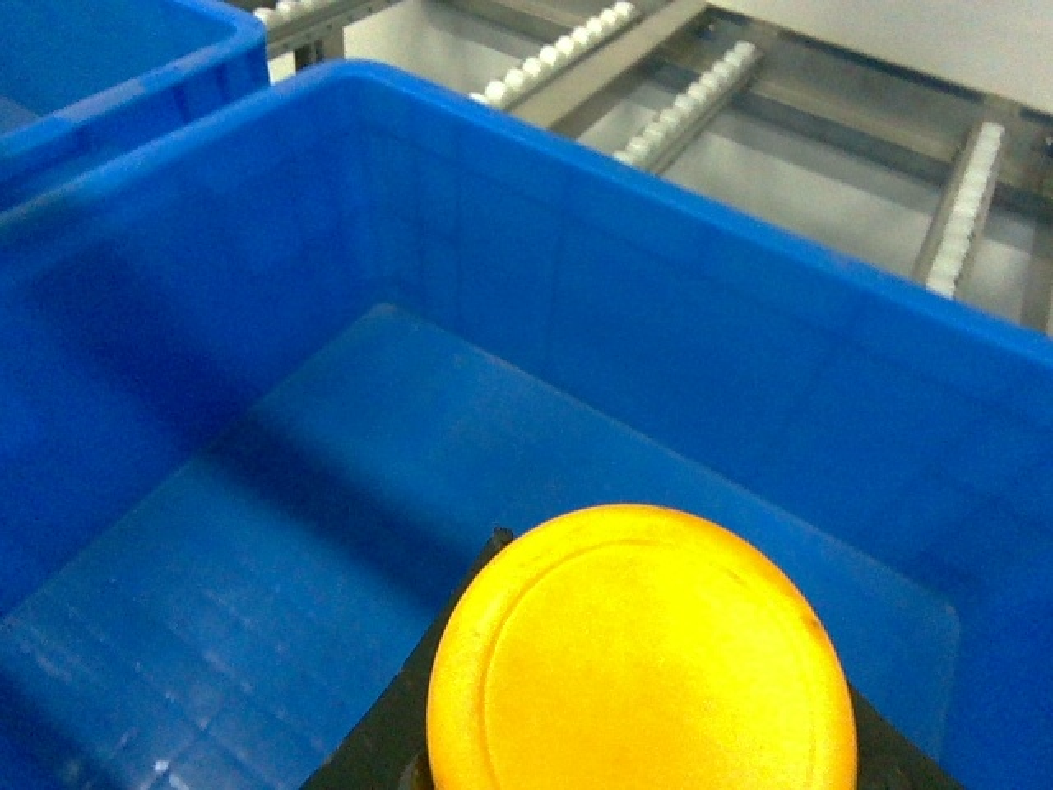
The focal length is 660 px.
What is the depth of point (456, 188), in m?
0.348
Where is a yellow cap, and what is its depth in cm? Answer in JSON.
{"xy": [640, 660], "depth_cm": 6.1}
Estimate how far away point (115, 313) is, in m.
0.285
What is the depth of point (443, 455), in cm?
38.8
